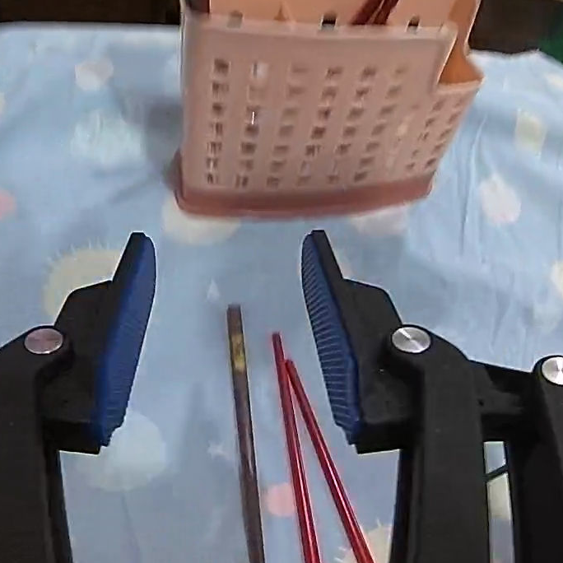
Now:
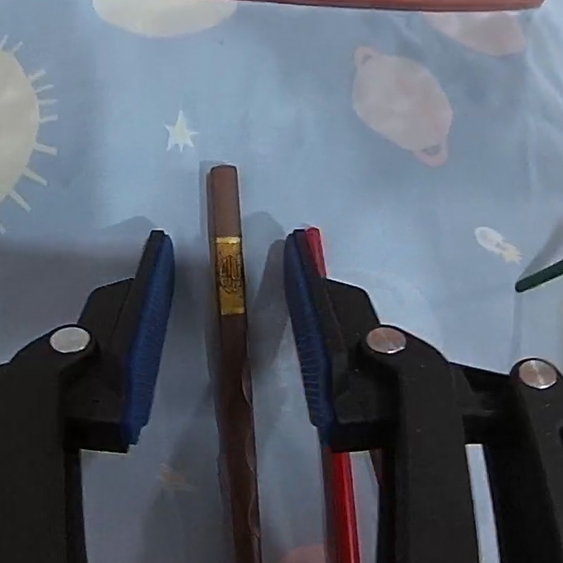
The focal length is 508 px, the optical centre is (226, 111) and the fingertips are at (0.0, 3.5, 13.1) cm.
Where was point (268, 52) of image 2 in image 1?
[257, 248]
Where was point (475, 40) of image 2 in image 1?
[372, 230]
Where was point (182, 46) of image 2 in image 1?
[212, 248]
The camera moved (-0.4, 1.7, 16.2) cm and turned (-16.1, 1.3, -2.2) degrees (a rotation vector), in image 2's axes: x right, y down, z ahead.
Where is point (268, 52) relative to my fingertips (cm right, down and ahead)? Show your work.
In image 1: (257, 248)
Lens distortion: too large to triangulate
Estimated depth ≈ 15.8 cm
Right of the camera = (x − centre x) × depth / focal length = (268 − 226) × 15.8 / 508 = 1.3 cm
Down from the camera = (y − centre y) × depth / focal length = (52 − 111) × 15.8 / 508 = -1.8 cm
From the fingertips = (right, down, depth) − fingertips = (1.3, -1.8, 15.8) − (0.0, 3.5, 13.1) = (1.3, -5.3, 2.7) cm
Would the fingertips close on that exact spot? no
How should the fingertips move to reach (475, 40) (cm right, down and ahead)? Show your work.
In image 1: (372, 230)
Lens distortion: too large to triangulate
Estimated depth ≈ 17.4 cm
Right of the camera ≈ 9.4 cm
Down from the camera ≈ -2.7 cm
From the fingertips = (right, down, depth) − fingertips = (9.4, -2.7, 17.4) − (0.0, 3.5, 13.1) = (9.4, -6.2, 4.3) cm
Would the fingertips close on that exact spot? no
